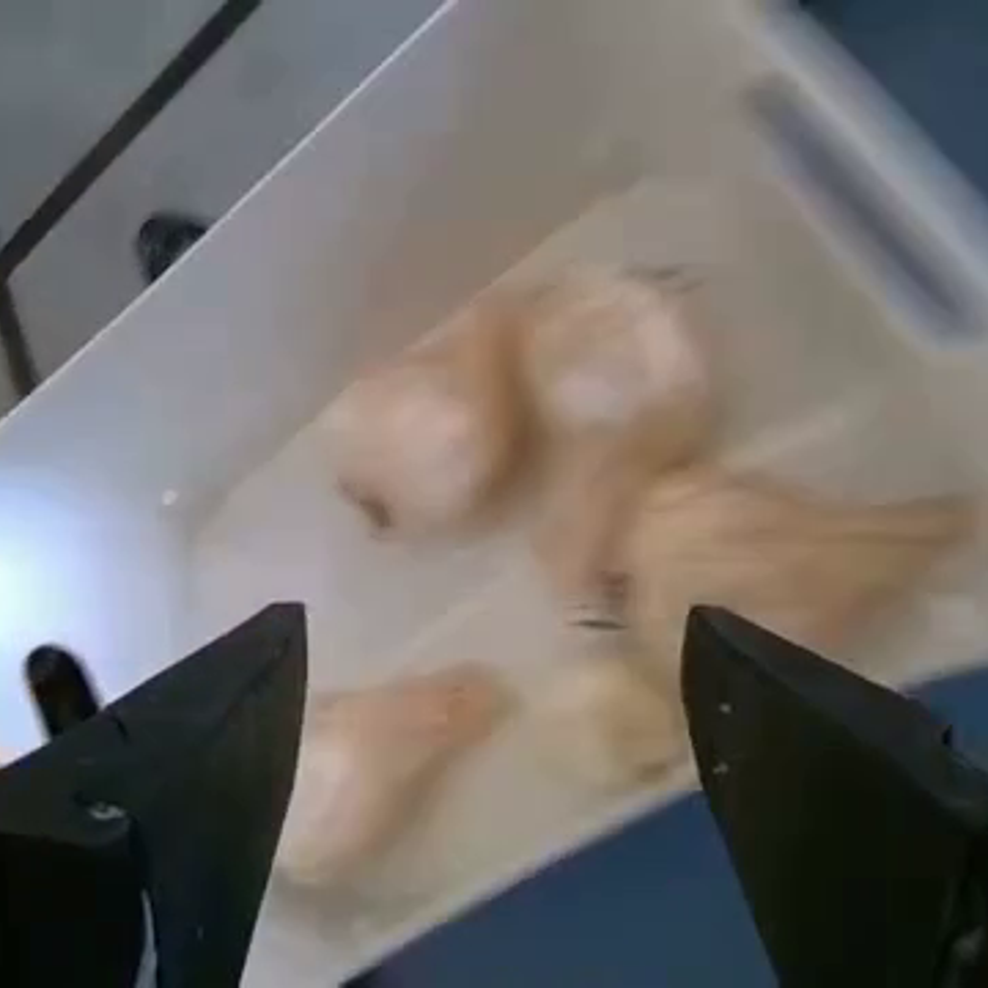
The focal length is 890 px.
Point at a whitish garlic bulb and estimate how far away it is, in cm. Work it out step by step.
Location: (424, 421)
Endpoints: (399, 357), (490, 498)
Size in pixels = √((490 − 399)² + (498 − 357)²) = 168 px
Actual size ≈ 3.9 cm
Depth = focal length × actual size ÷ size in pixels = 890 × 3.9 ÷ 168 = 20.7 cm
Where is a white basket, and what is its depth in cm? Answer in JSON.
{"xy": [547, 141], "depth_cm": 19.6}
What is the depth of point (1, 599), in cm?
21.2
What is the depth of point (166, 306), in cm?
19.1
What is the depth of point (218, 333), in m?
0.206
